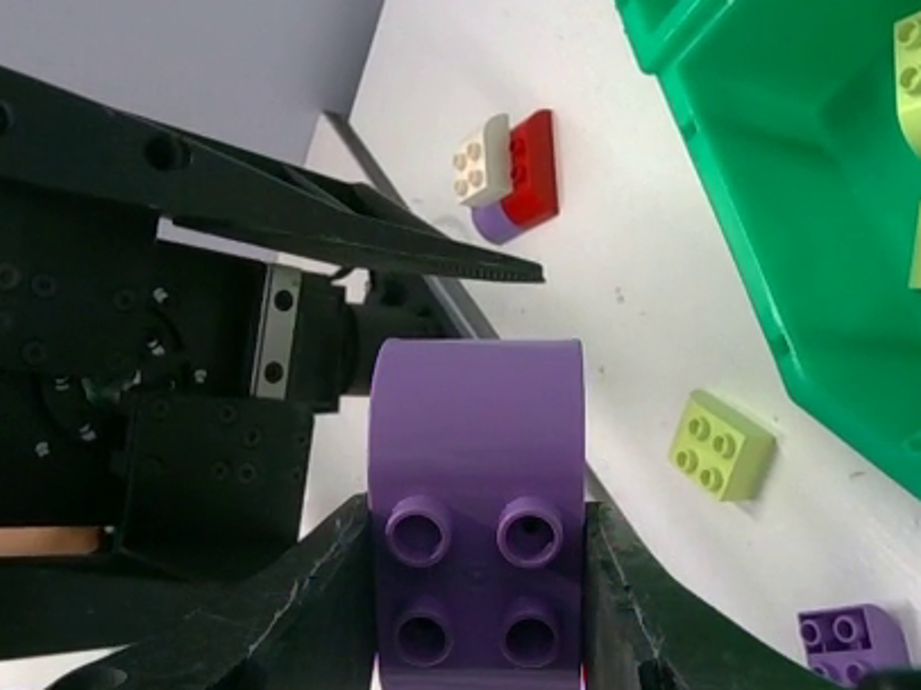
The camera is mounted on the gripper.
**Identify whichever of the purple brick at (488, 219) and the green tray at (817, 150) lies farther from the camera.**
purple brick

